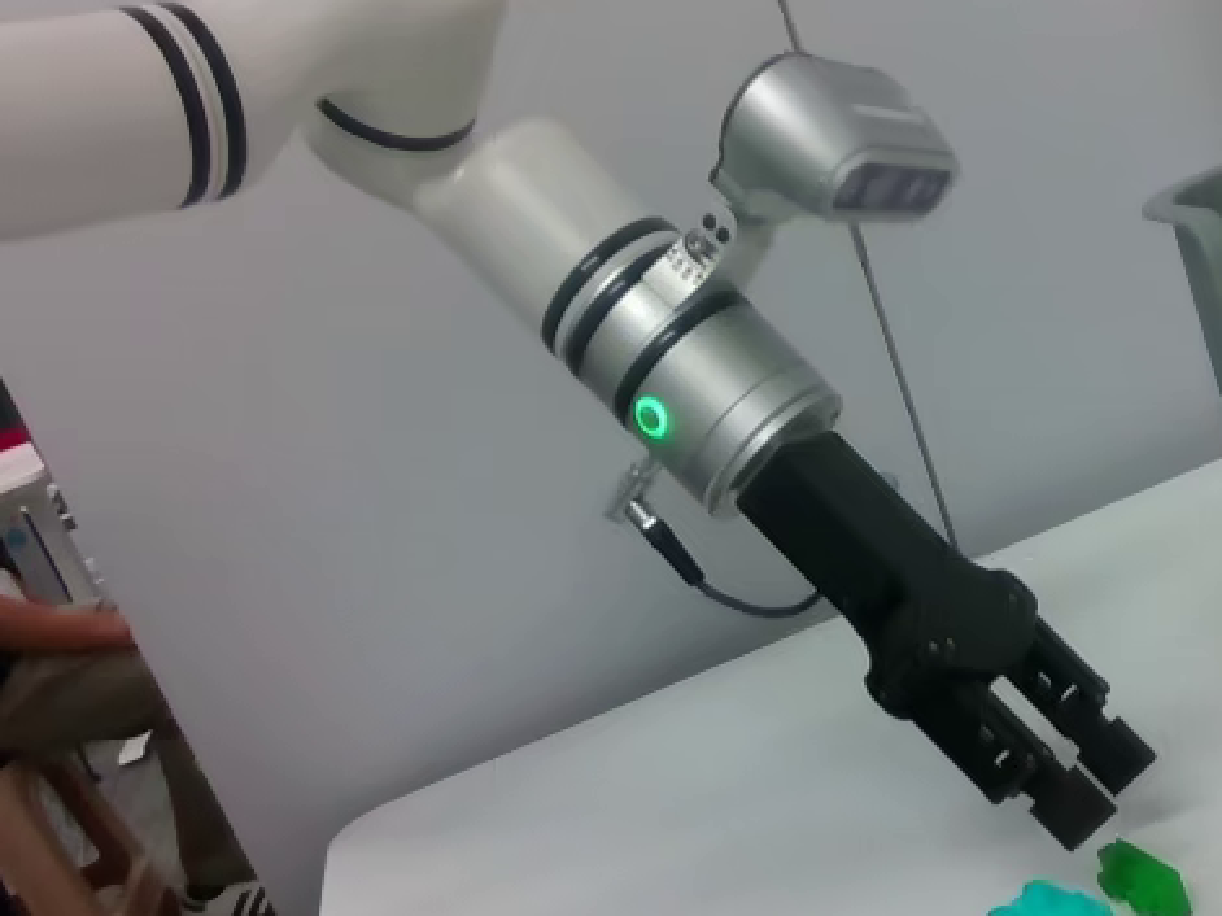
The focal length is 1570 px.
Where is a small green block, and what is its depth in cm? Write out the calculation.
Position in the image: (1145, 883)
Edges: (1097, 853), (1190, 915)
Apparent size = sqrt((1190 - 1097)^2 + (915 - 853)^2) = 112 px
Physical size: about 3.5 cm
Depth = focal length * physical size / apparent size = 1570 * 3.5 / 112 = 49.1 cm
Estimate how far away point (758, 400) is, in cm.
48.9
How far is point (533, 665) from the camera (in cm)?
84.0
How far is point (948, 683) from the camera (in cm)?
48.3
